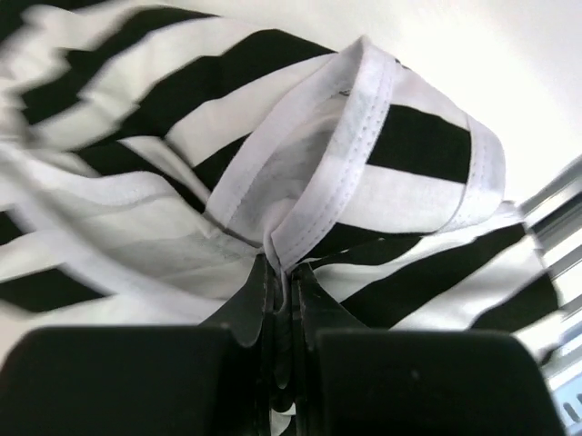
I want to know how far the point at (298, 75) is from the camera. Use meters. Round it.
The depth is 0.14 m.
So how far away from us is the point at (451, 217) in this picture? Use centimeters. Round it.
Looks like 12 cm.
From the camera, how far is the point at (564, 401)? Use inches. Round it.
Roughly 9 in.
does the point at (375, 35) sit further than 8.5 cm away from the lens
Yes
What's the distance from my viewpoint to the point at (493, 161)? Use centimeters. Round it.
Approximately 12 cm.
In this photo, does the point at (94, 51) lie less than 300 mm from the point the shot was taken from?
Yes
